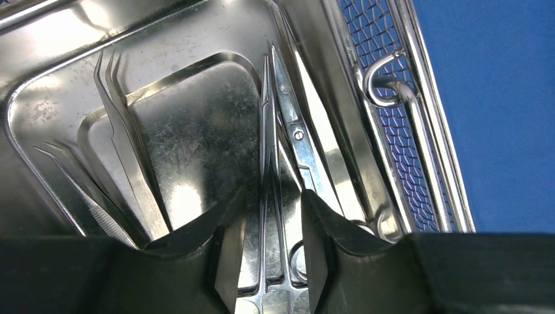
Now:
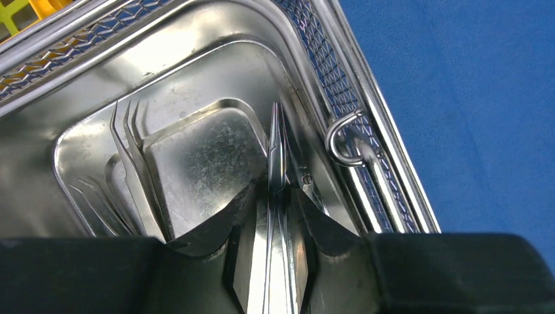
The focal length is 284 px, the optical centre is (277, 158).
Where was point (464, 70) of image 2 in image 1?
[443, 35]
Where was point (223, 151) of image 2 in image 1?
[222, 108]
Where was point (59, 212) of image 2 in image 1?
[19, 183]
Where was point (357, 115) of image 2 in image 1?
[395, 56]
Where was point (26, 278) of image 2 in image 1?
on the gripper
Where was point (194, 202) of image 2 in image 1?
[189, 164]
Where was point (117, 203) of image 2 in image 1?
[95, 169]
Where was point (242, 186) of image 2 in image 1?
[241, 146]
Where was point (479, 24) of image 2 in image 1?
out of view
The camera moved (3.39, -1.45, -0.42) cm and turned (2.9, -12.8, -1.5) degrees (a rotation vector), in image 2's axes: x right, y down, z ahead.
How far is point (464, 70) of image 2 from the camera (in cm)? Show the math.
In image 1: (443, 35)
Lens distortion: small
Corrected for the turn = (443, 35) rotated by (-2.9, 12.8, 1.5) degrees = (541, 37)
Shift in x = 541 - 464 = 77 px
Pixels from centre = 541 - 277 = 264 px
Depth = (focal length × move right - pixels from centre × move ahead) / shift = (284 × 3.39 - 264 × (-0.42)) / 77 = (962.76 - (-110.88)) / 77 = 1073.64 / 77 = 13.9 cm
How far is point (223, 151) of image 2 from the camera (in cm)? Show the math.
In image 1: (222, 108)
Lens distortion: small
Corrected for the turn = (222, 108) rotated by (-2.9, 12.8, 1.5) degrees = (287, 123)
Shift in x = 287 - 223 = 64 px
Pixels from centre = 287 - 277 = 10 px
Depth = (focal length × move right - pixels from centre × move ahead) / shift = (284 × 3.39 - 10 × (-0.42)) / 64 = (962.76 - (-4.2)) / 64 = 966.96 / 64 = 15.1 cm
